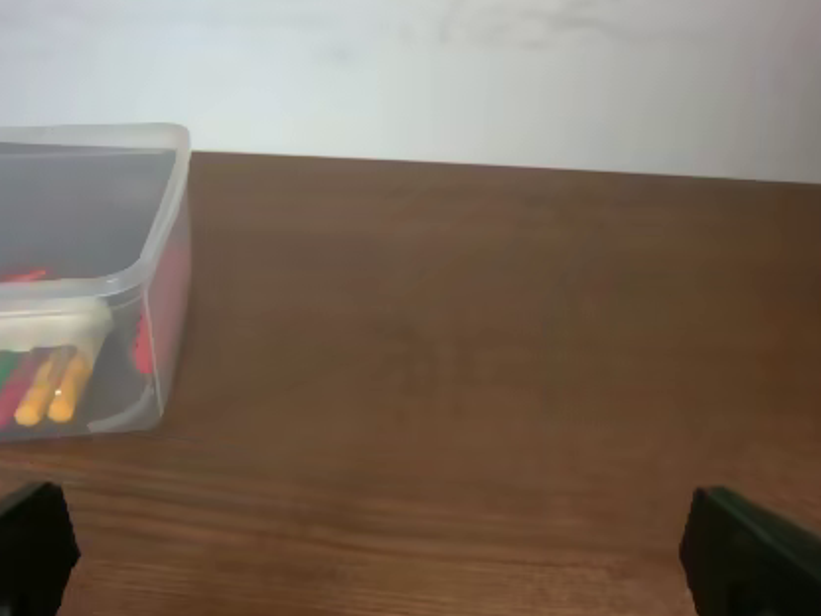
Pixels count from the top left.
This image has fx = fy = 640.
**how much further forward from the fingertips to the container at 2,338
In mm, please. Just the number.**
159

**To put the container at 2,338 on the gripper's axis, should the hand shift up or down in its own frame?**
down

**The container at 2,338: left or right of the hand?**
left

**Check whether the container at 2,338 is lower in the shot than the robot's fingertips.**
no

